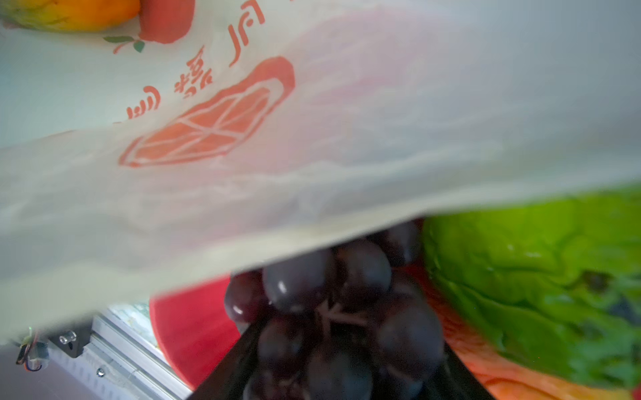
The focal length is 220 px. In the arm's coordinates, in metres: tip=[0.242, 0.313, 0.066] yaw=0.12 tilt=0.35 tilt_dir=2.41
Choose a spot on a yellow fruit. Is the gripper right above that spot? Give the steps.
Yellow fruit: pixel (76, 17)
Spot straight below the gripper: (357, 252)
Offset right in the picture ~ -0.147 m
Offset up in the picture ~ 0.131 m
Picture right, in the arm's axes = (cos(yaw), sin(yaw)) = (cos(0.12), sin(0.12)) = (0.993, 0.120)
Picture up, in the arm's axes = (-sin(yaw), cos(yaw)) = (-0.120, 0.993)
Move = offset right * picture right + offset up * picture up = -0.147 * (0.993, 0.120) + 0.131 * (-0.120, 0.993) = (-0.162, 0.112) m
Goal = tip + move = (0.242, 0.313) + (-0.162, 0.112) = (0.080, 0.425) m
Length of the move = sqrt((-0.162)**2 + 0.112**2) = 0.197 m
Lined up (within 0.02 m)? 0.197 >= 0.02, so no
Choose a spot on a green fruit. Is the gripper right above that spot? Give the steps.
Green fruit: pixel (535, 270)
Spot straight below the gripper: (357, 252)
Offset right in the picture ~ 0.058 m
Offset up in the picture ~ 0.038 m (measured in the arm's xy plane; from this camera angle, the point appears below the landing spot)
Picture right, in the arm's axes = (cos(yaw), sin(yaw)) = (cos(0.12), sin(0.12)) = (0.993, 0.120)
Picture up, in the arm's axes = (-sin(yaw), cos(yaw)) = (-0.120, 0.993)
Move = offset right * picture right + offset up * picture up = 0.058 * (0.993, 0.120) + 0.038 * (-0.120, 0.993) = (0.053, 0.045) m
Goal = tip + move = (0.242, 0.313) + (0.053, 0.045) = (0.295, 0.358) m
Length of the move = sqrt(0.053**2 + 0.045**2) = 0.070 m
Lined up (within 0.02 m)? 0.070 >= 0.02, so no
